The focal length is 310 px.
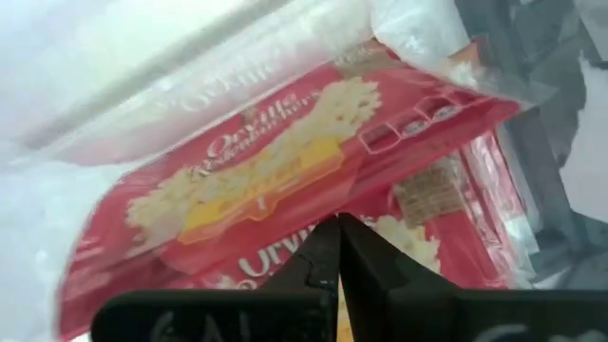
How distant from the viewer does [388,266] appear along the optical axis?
66 mm

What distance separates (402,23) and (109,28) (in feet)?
0.527

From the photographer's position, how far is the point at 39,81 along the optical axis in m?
0.171

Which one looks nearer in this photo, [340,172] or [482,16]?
[340,172]

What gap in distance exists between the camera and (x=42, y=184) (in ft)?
0.607

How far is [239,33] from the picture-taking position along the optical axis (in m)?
0.168

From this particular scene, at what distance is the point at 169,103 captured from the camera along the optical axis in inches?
6.93

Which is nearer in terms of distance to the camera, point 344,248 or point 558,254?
point 344,248

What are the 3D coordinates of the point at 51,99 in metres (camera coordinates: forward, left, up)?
(0.173, 0.145, 0.042)

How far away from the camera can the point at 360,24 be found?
0.169 m

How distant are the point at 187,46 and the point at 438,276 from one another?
0.168m

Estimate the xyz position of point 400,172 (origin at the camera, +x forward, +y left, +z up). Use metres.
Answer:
(0.103, -0.032, 0.000)

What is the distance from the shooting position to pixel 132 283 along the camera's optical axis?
0.108m

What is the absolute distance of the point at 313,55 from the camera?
17.2 centimetres

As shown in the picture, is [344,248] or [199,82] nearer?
[344,248]

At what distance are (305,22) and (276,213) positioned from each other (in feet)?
0.376

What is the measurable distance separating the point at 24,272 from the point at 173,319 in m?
0.240
